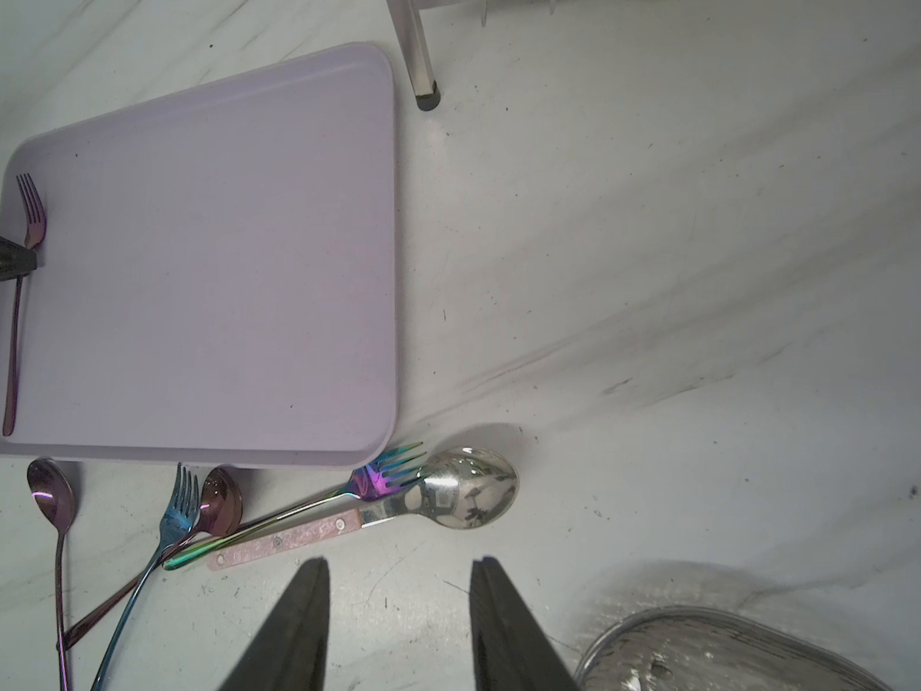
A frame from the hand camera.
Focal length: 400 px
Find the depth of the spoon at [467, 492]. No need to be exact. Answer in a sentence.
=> Looking through the camera, the spoon at [467, 492] is about 20 centimetres away.
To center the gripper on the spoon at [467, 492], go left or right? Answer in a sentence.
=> Measured against the claw, the spoon at [467, 492] lies right.
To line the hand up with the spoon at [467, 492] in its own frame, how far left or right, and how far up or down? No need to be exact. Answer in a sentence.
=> To line the gripper up with the spoon at [467, 492] in its own frame, it should move 3 centimetres right and 6 centimetres down.
